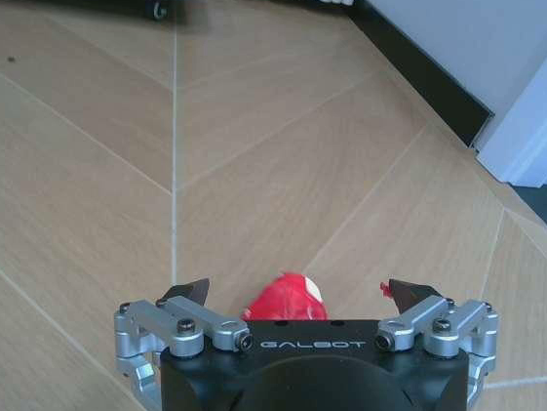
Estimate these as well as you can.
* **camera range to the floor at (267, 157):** 43.5 cm
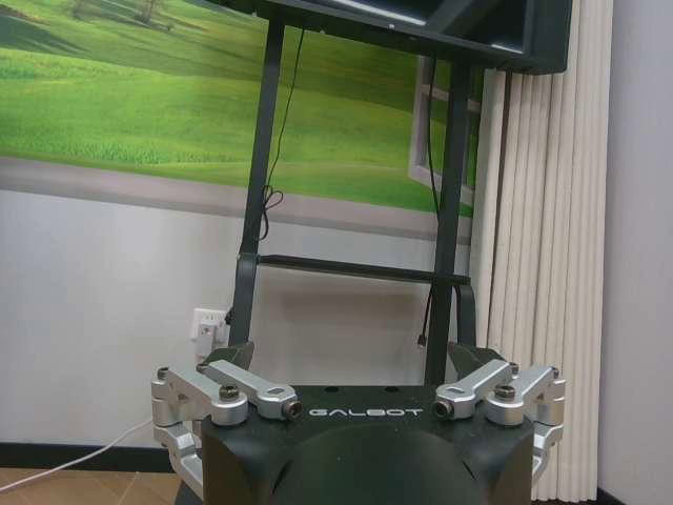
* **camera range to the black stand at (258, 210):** 100.2 cm
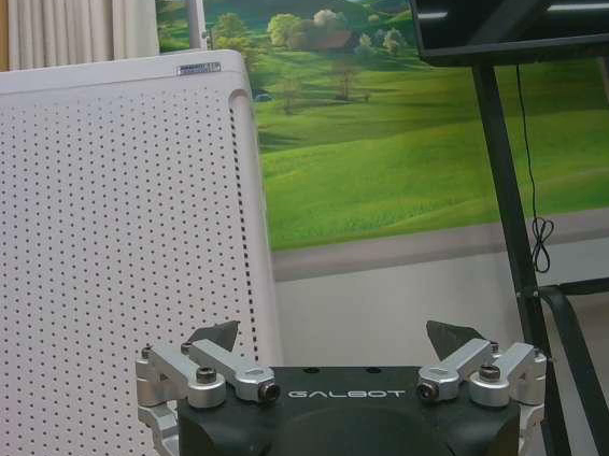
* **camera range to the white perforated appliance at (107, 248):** 64.3 cm
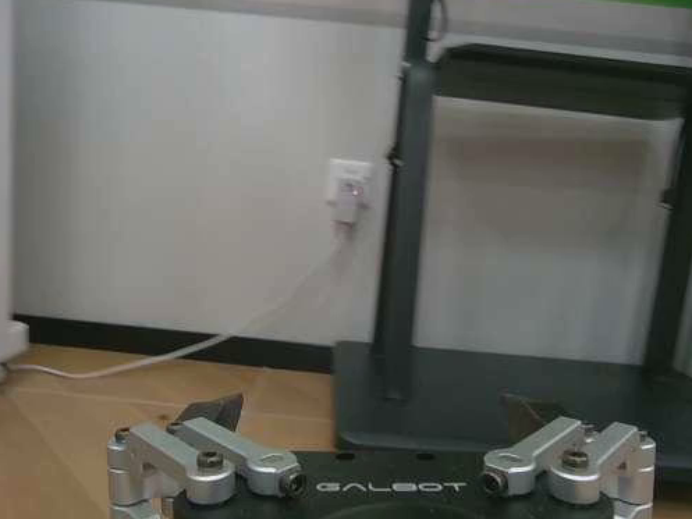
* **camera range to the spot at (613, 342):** 110.7 cm
